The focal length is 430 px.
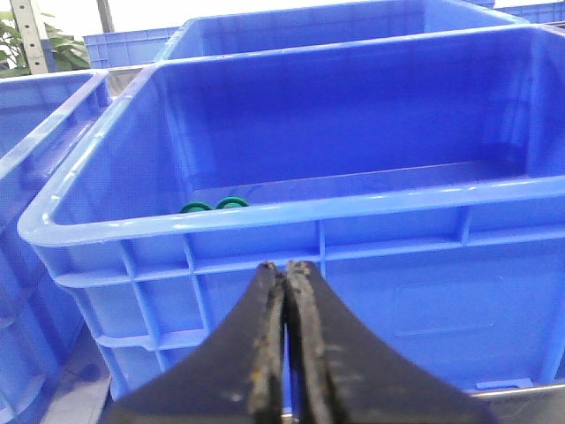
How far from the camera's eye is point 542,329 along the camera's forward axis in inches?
9.99

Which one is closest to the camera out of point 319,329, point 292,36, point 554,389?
point 319,329

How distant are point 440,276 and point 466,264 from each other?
0.015 m

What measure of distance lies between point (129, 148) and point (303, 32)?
51.8cm

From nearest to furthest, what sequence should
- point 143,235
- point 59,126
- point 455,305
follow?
point 143,235, point 455,305, point 59,126

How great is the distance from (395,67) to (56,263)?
0.393 m

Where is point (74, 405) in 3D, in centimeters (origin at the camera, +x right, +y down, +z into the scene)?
(-13.8, 14.0, 28.8)

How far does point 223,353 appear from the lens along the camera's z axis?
7.0 centimetres

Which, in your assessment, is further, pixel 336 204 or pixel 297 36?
pixel 297 36

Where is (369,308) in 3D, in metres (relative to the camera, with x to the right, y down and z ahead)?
(0.047, 0.064, 0.239)

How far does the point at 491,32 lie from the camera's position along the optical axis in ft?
1.520

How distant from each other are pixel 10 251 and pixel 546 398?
0.343 meters

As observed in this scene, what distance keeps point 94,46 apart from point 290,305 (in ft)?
5.181

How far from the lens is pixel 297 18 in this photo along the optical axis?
2.491 feet

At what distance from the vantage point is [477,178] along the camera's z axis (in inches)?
20.02

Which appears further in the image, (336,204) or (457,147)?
(457,147)

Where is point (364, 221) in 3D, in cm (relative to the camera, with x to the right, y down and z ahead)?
(3.8, 1.4, 20.4)

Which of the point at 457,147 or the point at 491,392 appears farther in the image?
the point at 457,147

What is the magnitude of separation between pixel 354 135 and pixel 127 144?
271 millimetres

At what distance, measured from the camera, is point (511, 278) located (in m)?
0.231

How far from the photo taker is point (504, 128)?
0.518m

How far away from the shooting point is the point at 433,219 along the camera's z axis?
20.6cm

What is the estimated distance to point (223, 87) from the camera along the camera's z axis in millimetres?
476
